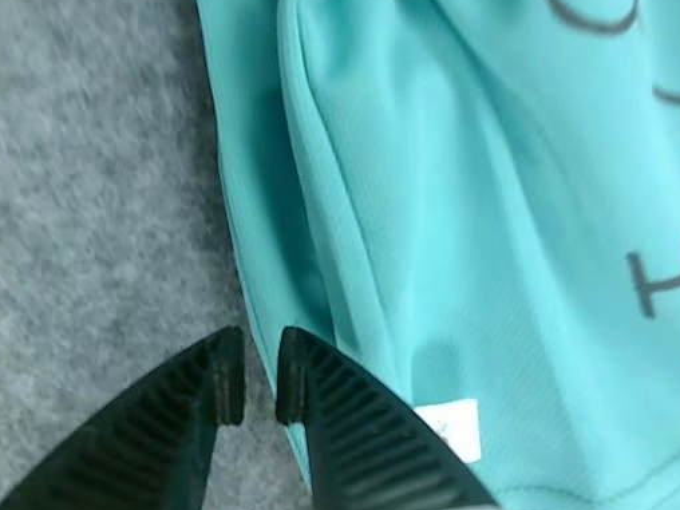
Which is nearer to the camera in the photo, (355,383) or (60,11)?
(355,383)

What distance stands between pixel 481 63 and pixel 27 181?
0.114 metres

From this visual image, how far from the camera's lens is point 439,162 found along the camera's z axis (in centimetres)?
14.5

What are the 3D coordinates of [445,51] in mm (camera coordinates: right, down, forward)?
(25, -48, 143)

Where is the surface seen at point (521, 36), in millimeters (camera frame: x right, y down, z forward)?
(40, -49, 138)

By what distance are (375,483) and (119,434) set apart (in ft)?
0.128

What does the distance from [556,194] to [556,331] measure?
0.107ft

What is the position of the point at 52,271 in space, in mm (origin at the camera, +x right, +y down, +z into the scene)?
(-72, 4, 149)

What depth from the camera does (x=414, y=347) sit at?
146 mm

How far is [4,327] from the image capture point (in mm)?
149

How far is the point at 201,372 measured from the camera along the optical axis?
0.355 feet

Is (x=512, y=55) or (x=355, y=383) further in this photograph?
(x=512, y=55)

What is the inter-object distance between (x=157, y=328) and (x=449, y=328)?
7.2 cm

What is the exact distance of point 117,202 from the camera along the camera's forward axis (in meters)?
0.149

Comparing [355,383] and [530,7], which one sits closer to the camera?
[355,383]

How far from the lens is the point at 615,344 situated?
0.154 metres

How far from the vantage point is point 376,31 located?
0.137 metres

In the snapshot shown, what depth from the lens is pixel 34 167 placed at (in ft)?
0.482

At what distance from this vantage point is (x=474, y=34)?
14.0cm

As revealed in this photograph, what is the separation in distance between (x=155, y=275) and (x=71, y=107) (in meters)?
0.047
